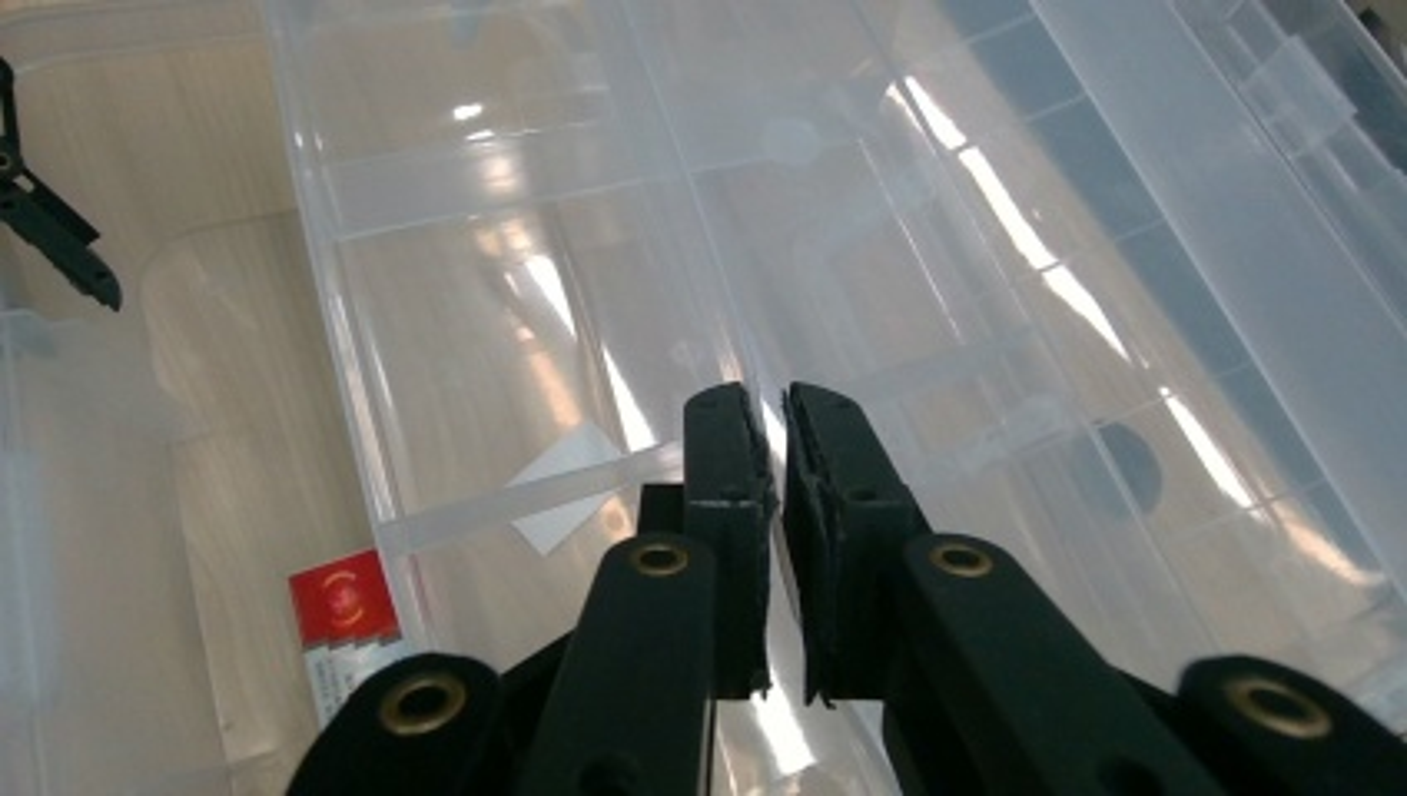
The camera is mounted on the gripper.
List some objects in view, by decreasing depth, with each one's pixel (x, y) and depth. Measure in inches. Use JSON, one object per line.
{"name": "clear plastic container", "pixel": [170, 459], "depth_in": 10.5}
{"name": "red and white packet", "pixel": [346, 618], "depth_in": 10.0}

